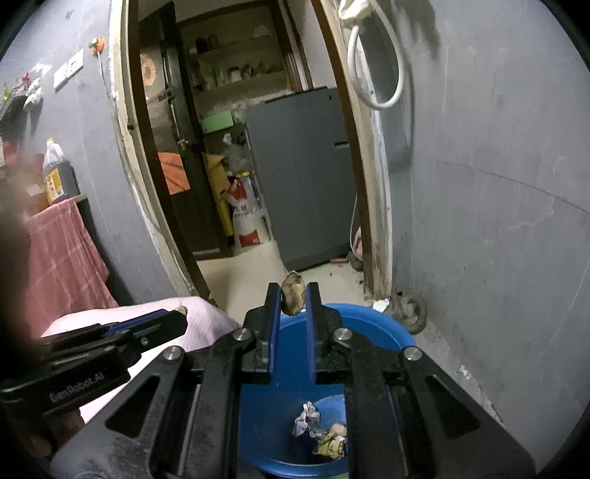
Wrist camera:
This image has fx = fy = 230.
* **the surface at <148, 219> camera depth:** 0.61 meters
* **the surface at <210, 192> ↔ the surface at <355, 364> distance:** 1.49 meters
* **the surface at <344, 168> vs the surface at <210, 192> closest:** The surface at <344, 168>
